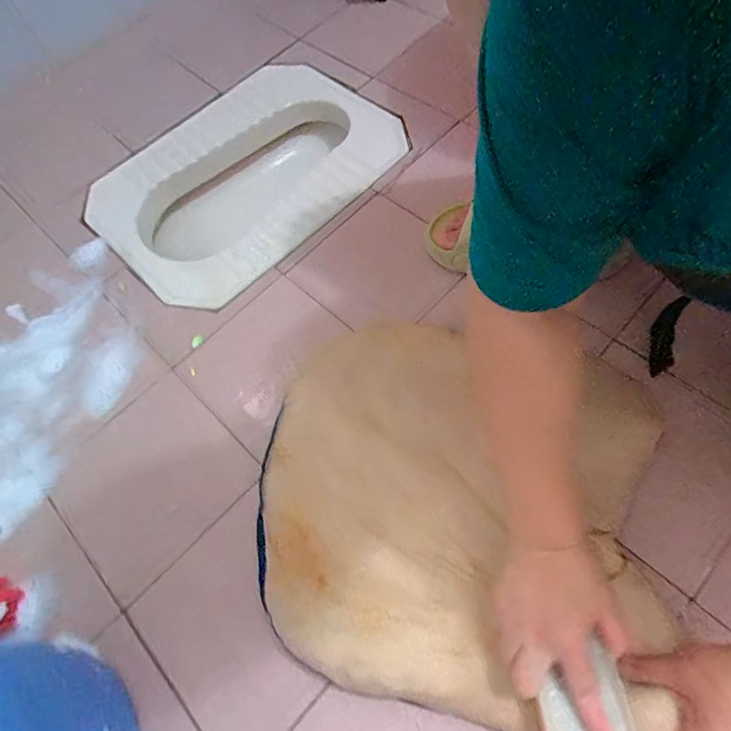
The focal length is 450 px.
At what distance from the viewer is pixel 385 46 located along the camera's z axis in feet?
3.44

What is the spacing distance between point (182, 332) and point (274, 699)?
441 millimetres

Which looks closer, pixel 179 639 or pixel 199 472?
pixel 179 639

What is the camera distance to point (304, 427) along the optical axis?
0.54m

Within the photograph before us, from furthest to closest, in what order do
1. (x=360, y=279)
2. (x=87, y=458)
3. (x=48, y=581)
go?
1. (x=360, y=279)
2. (x=87, y=458)
3. (x=48, y=581)

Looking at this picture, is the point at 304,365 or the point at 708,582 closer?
the point at 708,582

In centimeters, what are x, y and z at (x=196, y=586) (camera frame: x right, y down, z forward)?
(-18.2, 23.7, 49.4)

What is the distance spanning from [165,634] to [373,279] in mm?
490

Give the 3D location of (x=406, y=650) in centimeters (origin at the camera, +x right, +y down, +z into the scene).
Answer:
(3.7, 26.2, 41.8)

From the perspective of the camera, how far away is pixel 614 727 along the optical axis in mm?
353

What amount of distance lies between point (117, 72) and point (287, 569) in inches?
34.29

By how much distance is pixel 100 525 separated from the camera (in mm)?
524

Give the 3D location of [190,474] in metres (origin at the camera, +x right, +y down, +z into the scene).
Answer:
(-0.208, 0.129, 0.544)

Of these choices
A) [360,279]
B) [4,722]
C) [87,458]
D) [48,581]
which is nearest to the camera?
[4,722]

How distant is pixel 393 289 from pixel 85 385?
43.0 centimetres

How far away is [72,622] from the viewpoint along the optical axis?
48.0cm

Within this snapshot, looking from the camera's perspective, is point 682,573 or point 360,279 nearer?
point 682,573

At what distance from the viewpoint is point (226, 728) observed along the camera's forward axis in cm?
42.8

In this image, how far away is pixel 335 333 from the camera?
61.3cm

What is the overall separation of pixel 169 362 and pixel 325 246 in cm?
27.5

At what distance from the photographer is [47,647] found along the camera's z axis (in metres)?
0.46

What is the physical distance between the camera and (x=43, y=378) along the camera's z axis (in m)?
0.61

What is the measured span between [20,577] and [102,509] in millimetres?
97
